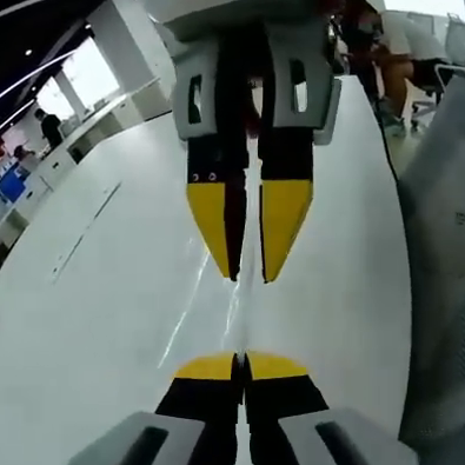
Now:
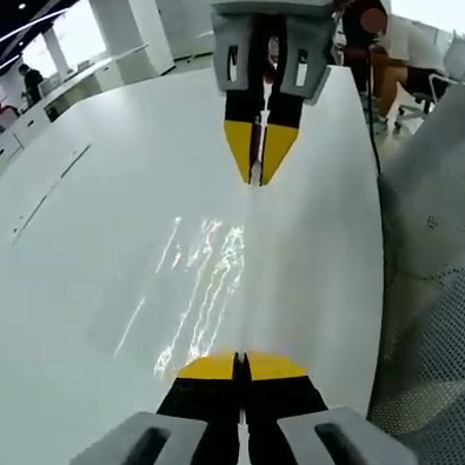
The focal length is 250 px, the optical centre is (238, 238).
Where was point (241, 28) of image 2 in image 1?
moved
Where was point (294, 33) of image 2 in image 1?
moved
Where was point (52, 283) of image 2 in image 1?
[96, 315]
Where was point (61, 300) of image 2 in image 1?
[106, 331]
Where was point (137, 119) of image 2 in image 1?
[161, 154]
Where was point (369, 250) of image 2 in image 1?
[395, 255]
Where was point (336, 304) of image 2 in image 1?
[367, 311]
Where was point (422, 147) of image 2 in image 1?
[435, 145]
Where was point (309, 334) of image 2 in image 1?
[344, 343]
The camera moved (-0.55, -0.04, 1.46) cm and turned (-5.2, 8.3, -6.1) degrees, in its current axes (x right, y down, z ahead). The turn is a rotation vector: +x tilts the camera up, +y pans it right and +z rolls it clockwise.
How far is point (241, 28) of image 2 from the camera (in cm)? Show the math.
In image 1: it moved, so can't triangulate
Estimated depth ≈ 12.6 cm
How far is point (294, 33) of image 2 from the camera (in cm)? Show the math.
In image 1: it moved, so can't triangulate
Estimated depth ≈ 11.9 cm
